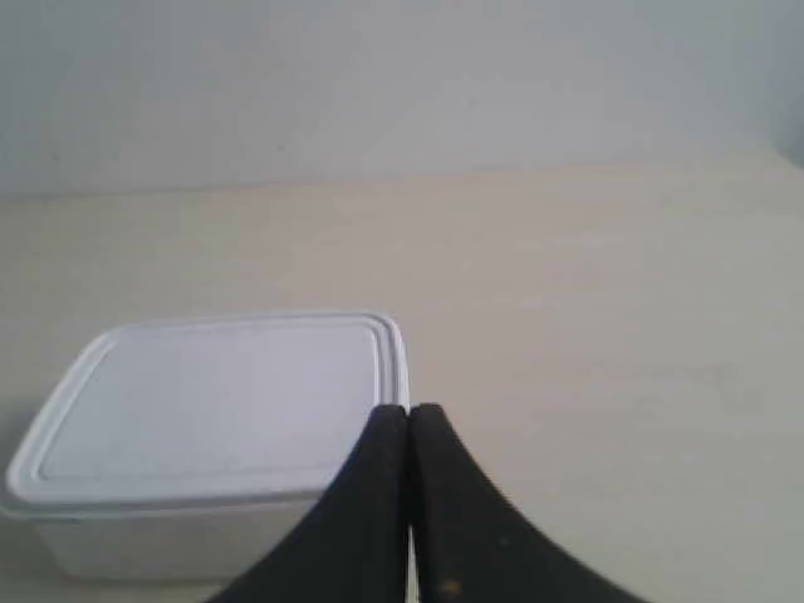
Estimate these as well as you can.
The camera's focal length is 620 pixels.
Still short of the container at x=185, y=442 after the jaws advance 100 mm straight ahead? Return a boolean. true
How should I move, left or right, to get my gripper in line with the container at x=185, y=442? Left!
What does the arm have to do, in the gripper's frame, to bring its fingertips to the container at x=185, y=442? Left by 103 mm, down by 106 mm, forward by 154 mm
